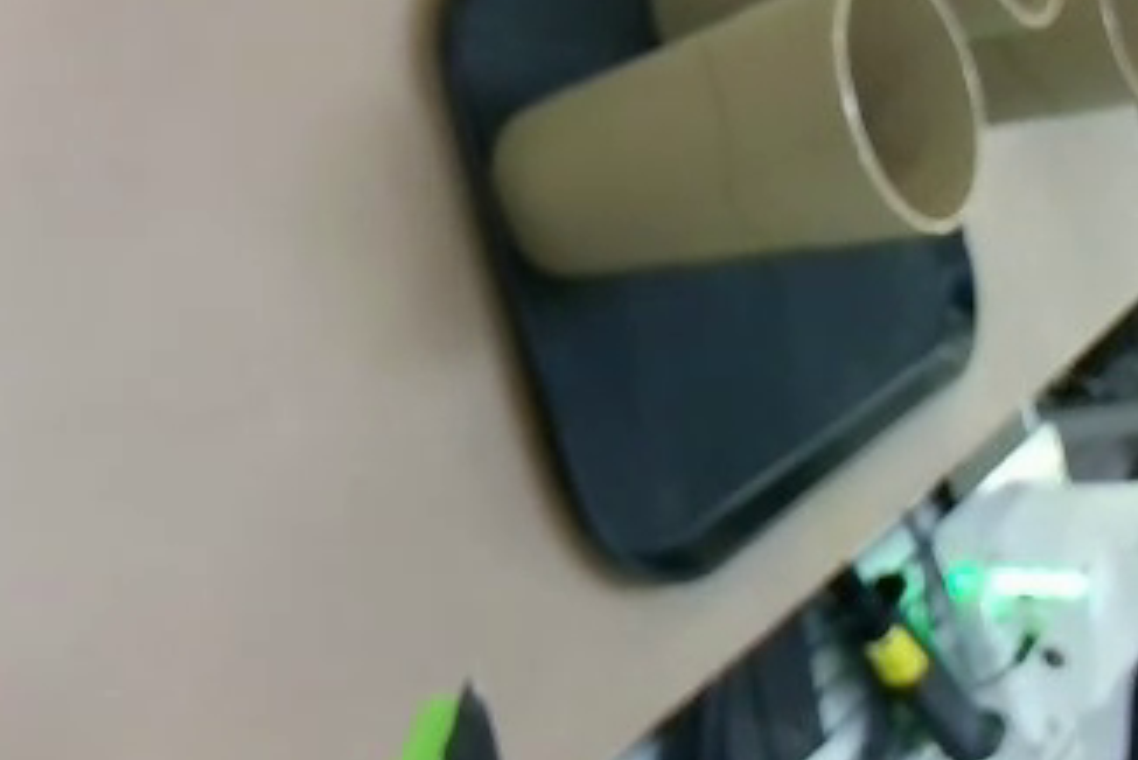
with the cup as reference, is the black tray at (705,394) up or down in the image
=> Down.
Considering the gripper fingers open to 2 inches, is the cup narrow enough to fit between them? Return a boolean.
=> False
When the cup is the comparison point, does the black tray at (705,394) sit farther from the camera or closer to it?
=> Farther.
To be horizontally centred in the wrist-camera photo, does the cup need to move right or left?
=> Left.
